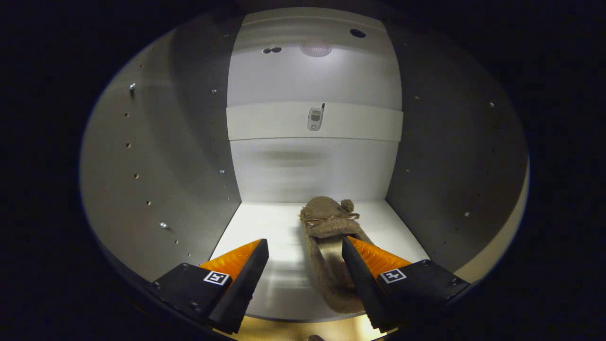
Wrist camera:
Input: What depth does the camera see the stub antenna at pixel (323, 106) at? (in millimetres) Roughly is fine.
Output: 243 mm
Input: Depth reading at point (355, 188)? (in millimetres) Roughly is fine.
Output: 321 mm
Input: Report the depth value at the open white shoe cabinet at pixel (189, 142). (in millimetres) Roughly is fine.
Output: 151 mm
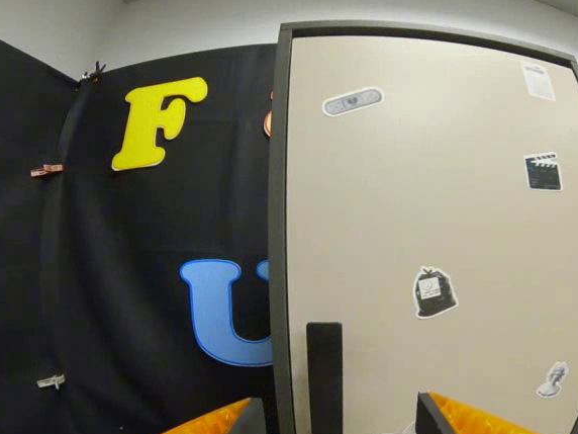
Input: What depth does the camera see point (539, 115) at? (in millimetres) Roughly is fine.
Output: 257 mm
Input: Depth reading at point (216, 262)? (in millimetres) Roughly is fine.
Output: 786 mm
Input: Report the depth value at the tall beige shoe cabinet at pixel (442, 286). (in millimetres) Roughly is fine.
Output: 256 mm
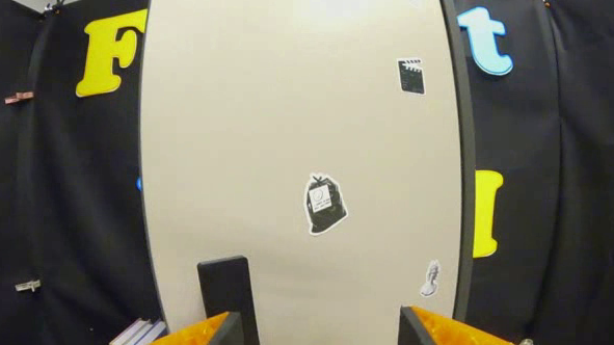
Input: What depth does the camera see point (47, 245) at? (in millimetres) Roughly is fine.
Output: 817 mm
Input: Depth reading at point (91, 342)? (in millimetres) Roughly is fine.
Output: 824 mm
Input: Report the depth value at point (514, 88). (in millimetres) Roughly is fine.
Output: 904 mm
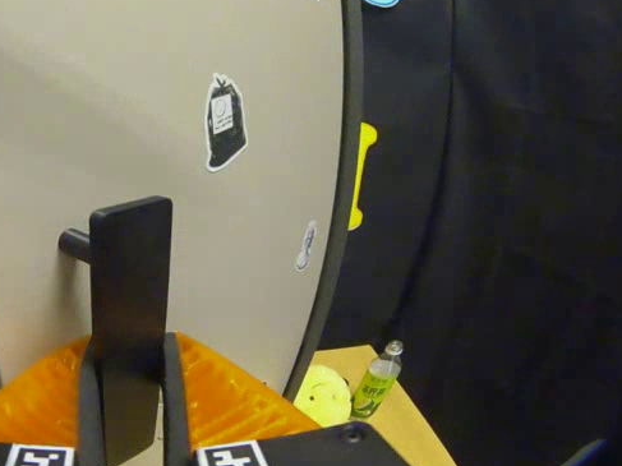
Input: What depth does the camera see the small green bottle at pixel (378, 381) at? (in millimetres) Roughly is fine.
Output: 701 mm
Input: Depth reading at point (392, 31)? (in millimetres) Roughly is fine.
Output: 956 mm
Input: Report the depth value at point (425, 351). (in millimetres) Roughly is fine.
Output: 1233 mm
